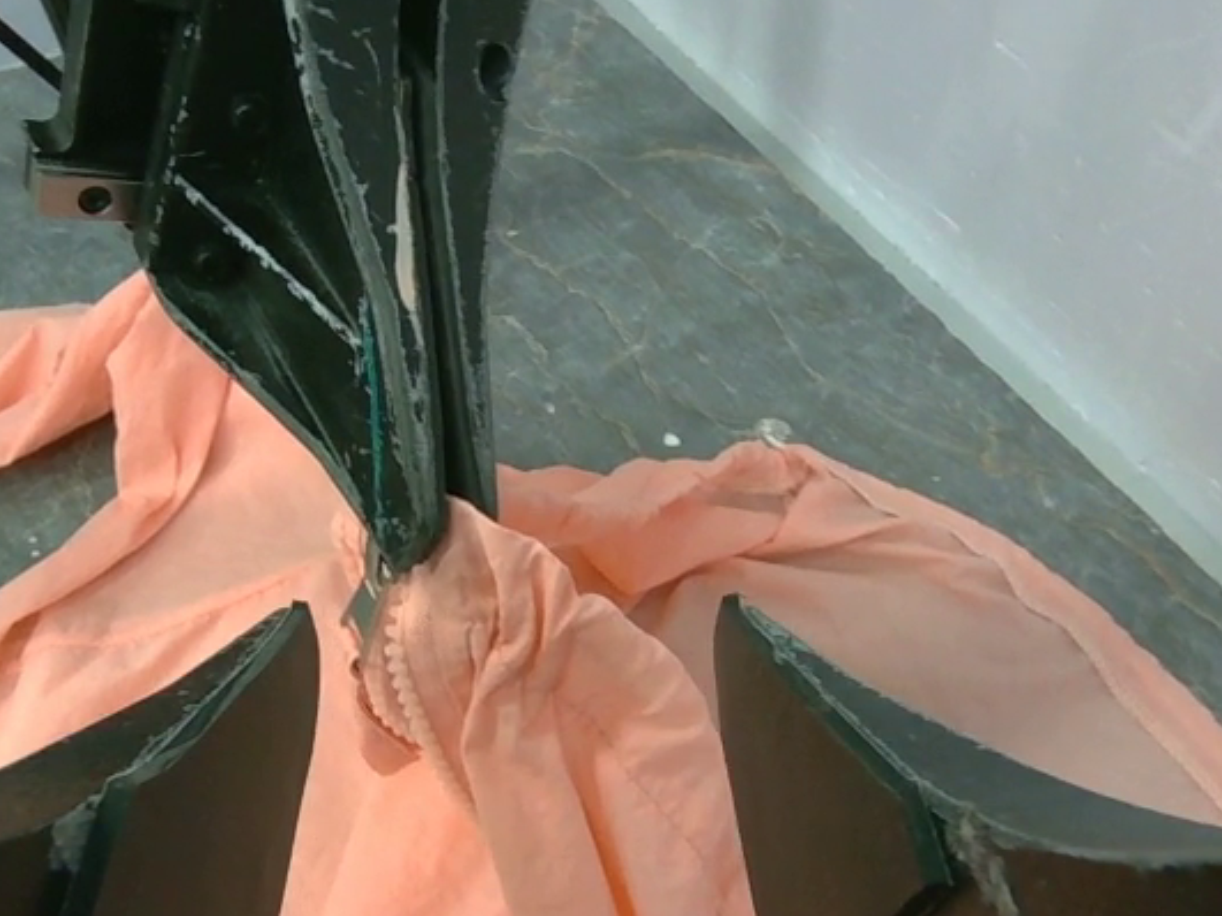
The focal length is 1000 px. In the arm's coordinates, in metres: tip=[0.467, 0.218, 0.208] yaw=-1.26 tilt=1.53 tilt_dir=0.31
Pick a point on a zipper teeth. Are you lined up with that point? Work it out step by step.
Zipper teeth: pixel (399, 682)
Where the gripper would land if lowered straight down: (516, 684)
Offset right in the picture ≈ -0.021 m
Offset up in the picture ≈ 0.005 m
Picture right, in the arm's axes = (cos(yaw), sin(yaw)) = (cos(-1.26), sin(-1.26)) = (0.306, -0.952)
Picture up, in the arm's axes = (-sin(yaw), cos(yaw)) = (0.952, 0.306)
Move = offset right × picture right + offset up × picture up = -0.021 × (0.306, -0.952) + 0.005 × (0.952, 0.306) = (-0.002, 0.022) m
New position = tip + move = (0.467, 0.218) + (-0.002, 0.022) = (0.465, 0.240) m
Distance to move = √((-0.002)² + 0.022²) = 0.022 m
Lined up (within 0.02 m)? 0.022 ≥ 0.02, so no
